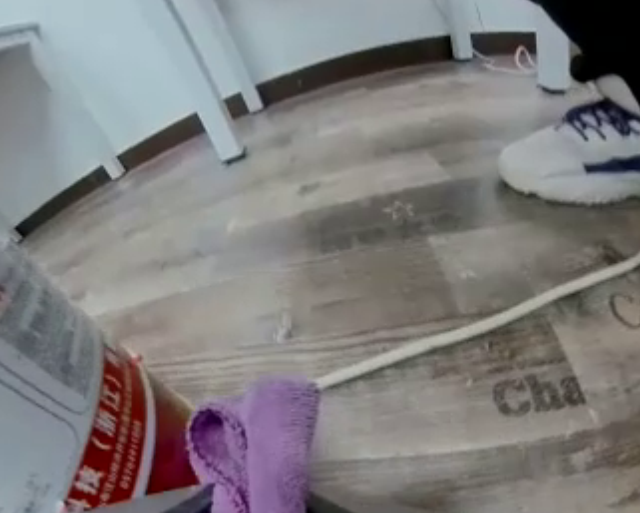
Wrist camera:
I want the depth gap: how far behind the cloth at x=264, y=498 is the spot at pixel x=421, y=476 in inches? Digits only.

2.8

